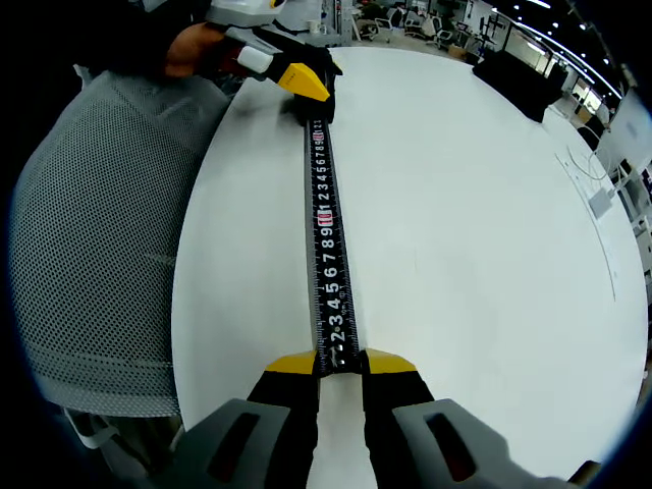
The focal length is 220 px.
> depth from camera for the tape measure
I'd estimate 124 mm.
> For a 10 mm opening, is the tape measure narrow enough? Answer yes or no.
No
